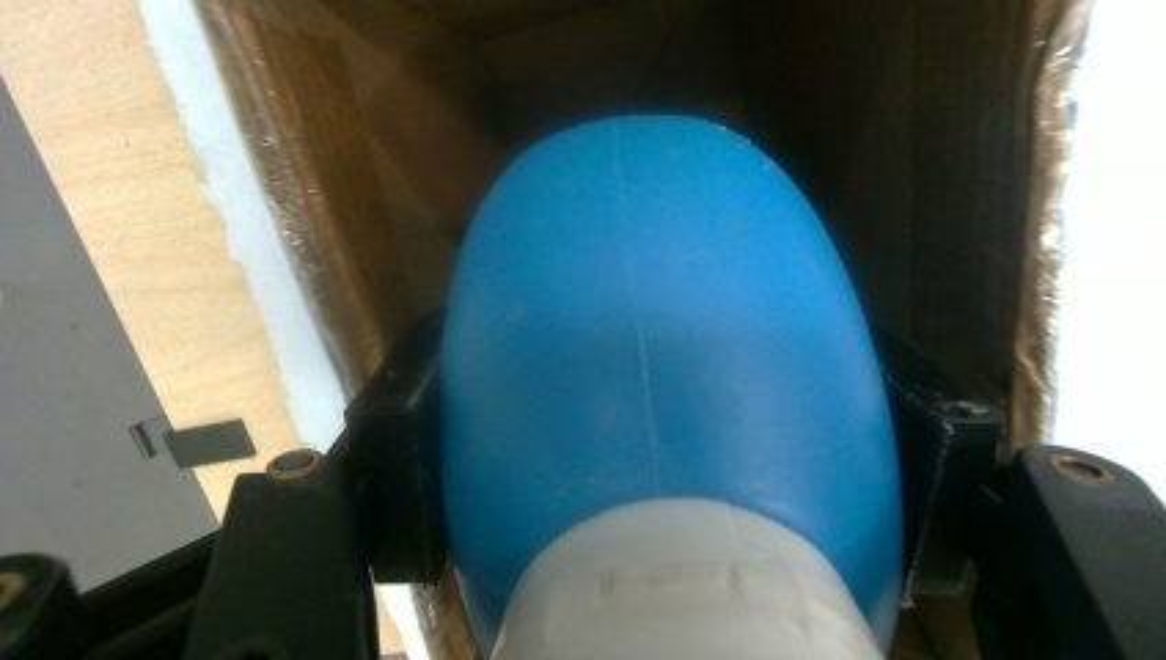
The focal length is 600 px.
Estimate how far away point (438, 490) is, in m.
0.08
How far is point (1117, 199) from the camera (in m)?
0.22
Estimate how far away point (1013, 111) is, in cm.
7.8
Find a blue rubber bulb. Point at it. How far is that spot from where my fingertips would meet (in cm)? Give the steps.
Where the fingertips would meet: pixel (634, 370), depth ~ 11.4 cm
Blue rubber bulb: pixel (661, 367), depth ~ 7.0 cm
Ahead = object depth - fingertip depth = 7.0 - 11.4 = -4.4 cm
Right of the fingertips ~ -0.1 cm
Down from the fingertips ~ -0.3 cm
Straight-line distance = sqrt(ahead**2 + right**2 + down**2) = sqrt((-4.4)**2 + (-0.1)**2 + (-0.3)**2) = 4.4 cm
